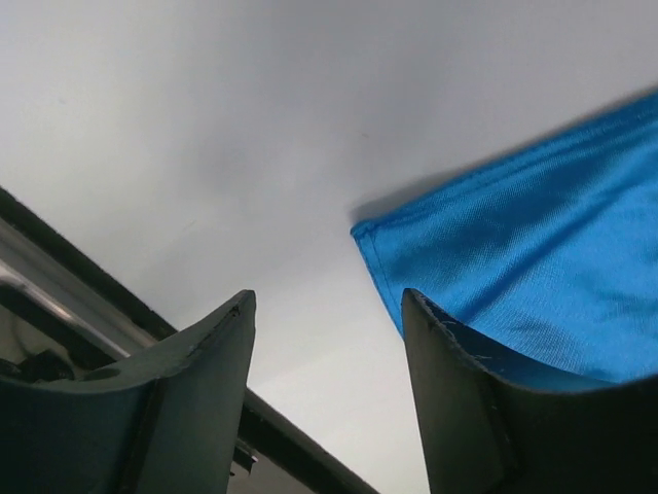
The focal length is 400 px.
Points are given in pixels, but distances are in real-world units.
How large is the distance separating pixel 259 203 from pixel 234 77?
0.050 m

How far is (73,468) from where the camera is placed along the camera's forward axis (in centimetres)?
5.1

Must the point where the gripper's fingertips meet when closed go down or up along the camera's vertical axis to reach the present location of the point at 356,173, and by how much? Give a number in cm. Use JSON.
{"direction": "up", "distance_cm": 4.8}

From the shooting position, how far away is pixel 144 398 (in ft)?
0.202

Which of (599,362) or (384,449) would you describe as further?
(384,449)

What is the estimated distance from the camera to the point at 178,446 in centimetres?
7.5

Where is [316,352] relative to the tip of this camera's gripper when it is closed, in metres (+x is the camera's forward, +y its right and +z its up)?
(0.071, -0.007, -0.038)

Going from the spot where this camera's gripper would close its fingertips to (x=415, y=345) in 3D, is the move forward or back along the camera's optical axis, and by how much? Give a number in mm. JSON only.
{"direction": "back", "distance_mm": 23}

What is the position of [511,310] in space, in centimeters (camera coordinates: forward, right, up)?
(19.0, 8.5, -2.8)

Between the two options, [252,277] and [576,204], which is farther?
[252,277]

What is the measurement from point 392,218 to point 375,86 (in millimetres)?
52

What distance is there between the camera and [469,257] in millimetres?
174

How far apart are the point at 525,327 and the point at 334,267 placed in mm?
99

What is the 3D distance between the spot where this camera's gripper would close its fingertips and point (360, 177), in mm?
49

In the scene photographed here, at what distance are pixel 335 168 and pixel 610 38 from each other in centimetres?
9.7

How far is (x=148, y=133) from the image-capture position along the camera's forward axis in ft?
0.506

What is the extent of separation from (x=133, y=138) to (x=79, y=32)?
38 mm

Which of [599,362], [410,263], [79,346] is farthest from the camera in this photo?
[79,346]

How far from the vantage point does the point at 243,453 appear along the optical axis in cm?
28.2

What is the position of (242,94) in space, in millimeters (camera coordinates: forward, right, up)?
(143, -32, 56)

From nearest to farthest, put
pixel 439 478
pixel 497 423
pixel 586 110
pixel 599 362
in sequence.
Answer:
pixel 497 423 < pixel 439 478 < pixel 586 110 < pixel 599 362

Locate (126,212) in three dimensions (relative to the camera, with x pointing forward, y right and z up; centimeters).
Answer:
(17.7, -9.1, 1.7)

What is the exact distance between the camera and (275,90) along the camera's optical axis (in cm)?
14.1

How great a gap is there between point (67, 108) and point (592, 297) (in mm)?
234

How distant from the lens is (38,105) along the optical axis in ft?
0.497

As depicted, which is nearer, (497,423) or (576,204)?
(497,423)

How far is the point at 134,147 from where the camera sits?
158mm
